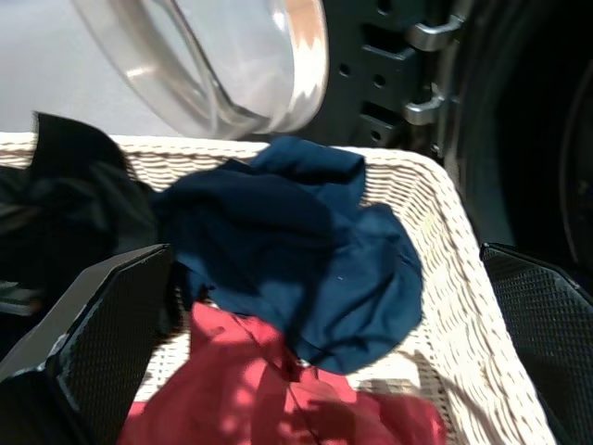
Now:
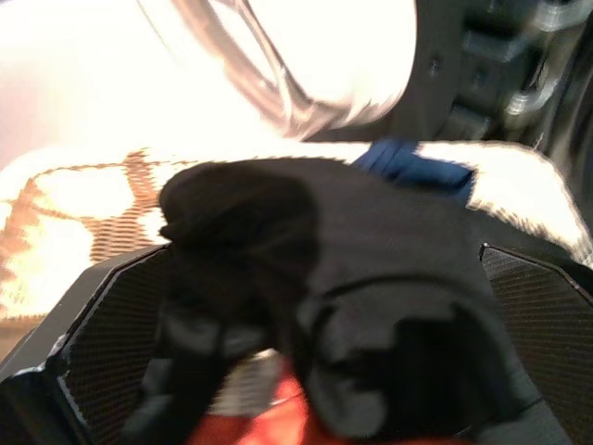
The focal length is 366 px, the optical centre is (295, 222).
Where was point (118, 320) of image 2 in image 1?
on the gripper
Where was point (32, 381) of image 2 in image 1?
on the gripper
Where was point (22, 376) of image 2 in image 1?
on the gripper
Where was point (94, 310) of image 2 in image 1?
on the gripper
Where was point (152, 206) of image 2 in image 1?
hidden
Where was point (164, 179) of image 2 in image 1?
hidden
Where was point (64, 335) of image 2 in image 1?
on the gripper
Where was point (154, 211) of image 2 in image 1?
hidden
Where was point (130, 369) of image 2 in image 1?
on the gripper
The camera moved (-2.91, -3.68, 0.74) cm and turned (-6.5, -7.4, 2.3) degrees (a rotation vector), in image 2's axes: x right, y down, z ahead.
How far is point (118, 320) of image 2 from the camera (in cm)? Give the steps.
In image 1: it moves with the camera, so can't triangulate
Depth by eye: about 7.6 cm
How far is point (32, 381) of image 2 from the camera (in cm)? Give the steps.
In image 1: it moves with the camera, so can't triangulate
Depth by eye: about 5.5 cm
